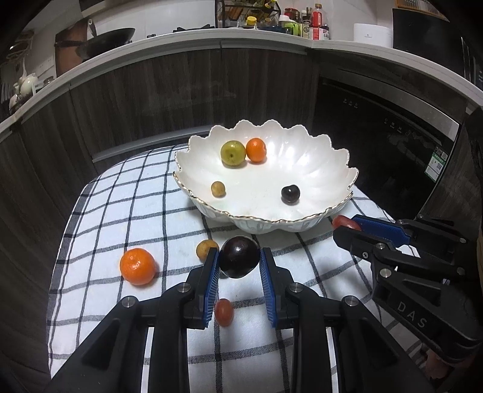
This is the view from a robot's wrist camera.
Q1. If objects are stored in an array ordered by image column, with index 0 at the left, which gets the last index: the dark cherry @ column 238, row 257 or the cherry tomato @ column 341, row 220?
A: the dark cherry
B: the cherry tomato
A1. B

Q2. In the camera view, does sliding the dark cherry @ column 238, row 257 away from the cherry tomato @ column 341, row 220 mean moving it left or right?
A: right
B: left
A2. B

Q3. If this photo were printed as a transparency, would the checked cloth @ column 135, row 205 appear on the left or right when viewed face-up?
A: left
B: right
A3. A

